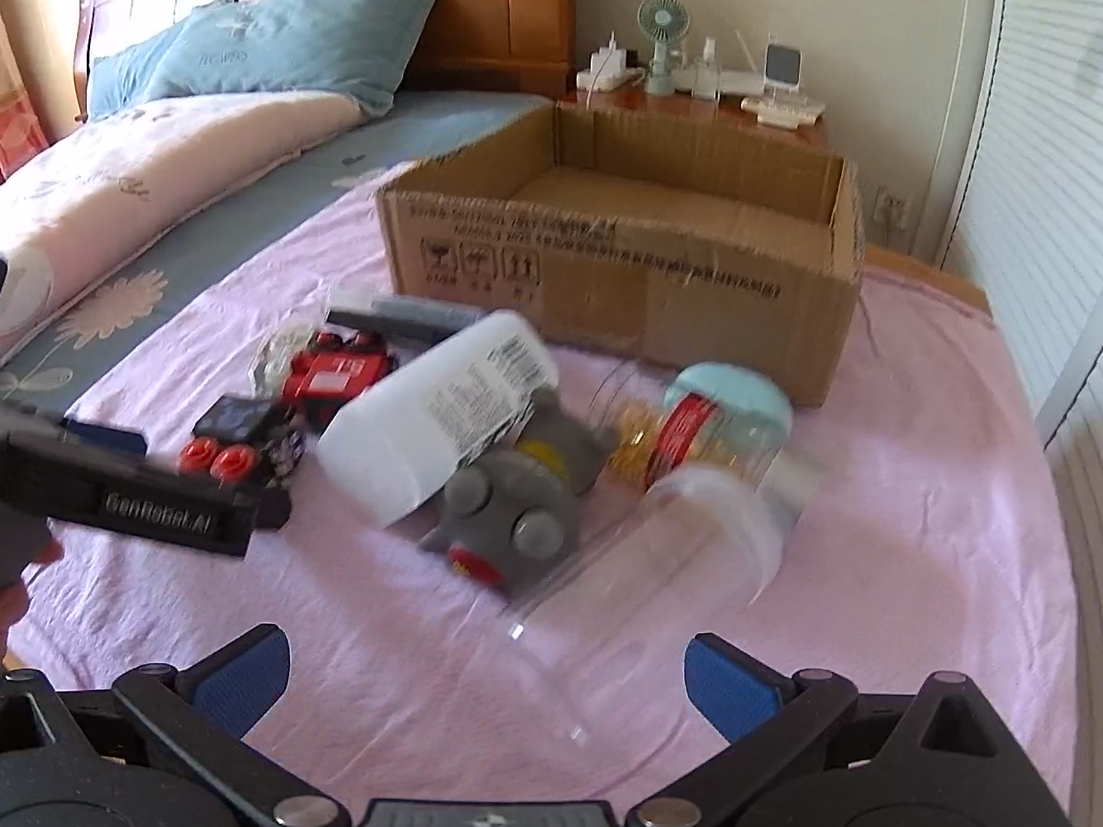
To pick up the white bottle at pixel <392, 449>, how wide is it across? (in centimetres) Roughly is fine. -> roughly 4 cm
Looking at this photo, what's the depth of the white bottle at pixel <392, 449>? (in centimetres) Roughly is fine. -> roughly 20 cm
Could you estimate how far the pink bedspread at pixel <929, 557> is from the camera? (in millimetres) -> roughly 217 mm
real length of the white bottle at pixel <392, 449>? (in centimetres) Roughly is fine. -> roughly 10 cm
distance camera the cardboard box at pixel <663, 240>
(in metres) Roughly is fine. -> roughly 0.25 m
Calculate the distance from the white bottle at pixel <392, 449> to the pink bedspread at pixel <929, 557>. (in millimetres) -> roughly 228 mm
